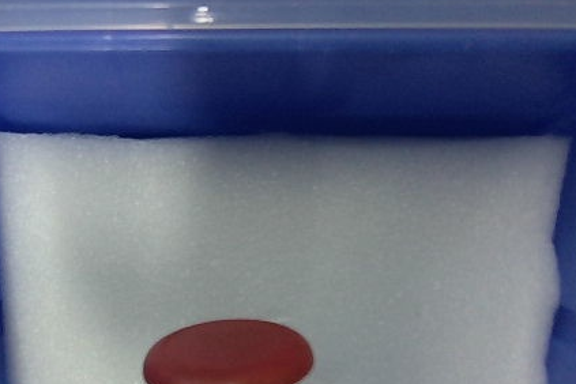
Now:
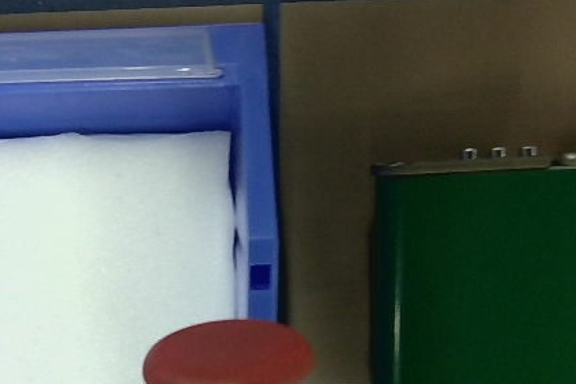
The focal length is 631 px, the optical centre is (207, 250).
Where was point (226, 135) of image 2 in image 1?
[564, 144]
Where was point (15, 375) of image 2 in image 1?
out of view
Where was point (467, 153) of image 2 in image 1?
out of view
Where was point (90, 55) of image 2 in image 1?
out of view
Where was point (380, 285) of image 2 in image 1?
out of view
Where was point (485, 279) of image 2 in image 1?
out of view
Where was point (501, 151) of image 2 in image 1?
out of view
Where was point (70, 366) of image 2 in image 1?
out of view
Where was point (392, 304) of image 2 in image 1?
out of view
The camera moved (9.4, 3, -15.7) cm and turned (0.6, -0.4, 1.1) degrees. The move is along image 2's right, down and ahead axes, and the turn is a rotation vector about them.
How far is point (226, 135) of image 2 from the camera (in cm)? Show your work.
Same point in image 1: (564, 144)
Lens distortion: small
With the camera's turn undone = (564, 144) rotated by (-0.6, 0.4, -1.1) degrees = (567, 143)
Disparity in x = 567 − 226 = 341 px
Pixels from centre = 567 − 207 = 360 px
Depth = (focal length × move right − pixels from centre × move ahead) / disparity = (631 × 9.4 − 360 × (-15.7)) / 341 = (5931.4 − (-5652)) / 341 = 11583.4 / 341 = 34.0 cm
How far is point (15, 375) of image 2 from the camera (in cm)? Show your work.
Same point in image 1: out of view, so can't triangulate
Estimated depth ≈ 36.6 cm
